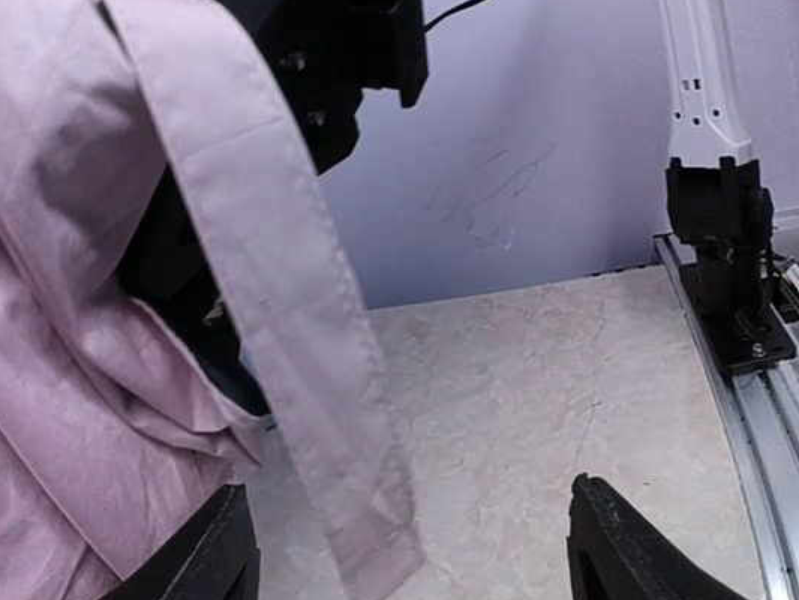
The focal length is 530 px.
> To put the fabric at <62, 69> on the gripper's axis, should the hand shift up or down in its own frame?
Up.
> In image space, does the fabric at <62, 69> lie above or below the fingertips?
Above.
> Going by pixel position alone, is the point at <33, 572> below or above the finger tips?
Below.
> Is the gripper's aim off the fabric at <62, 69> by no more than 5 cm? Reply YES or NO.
NO.
